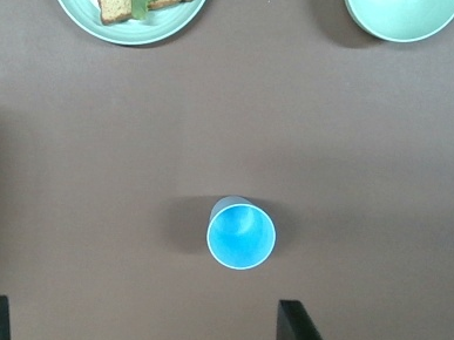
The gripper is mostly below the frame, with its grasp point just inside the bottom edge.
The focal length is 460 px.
Measure how far the blue cup at pixel (241,230) is from the gripper's fingertips. No need to be exact.
Approx. 43 cm
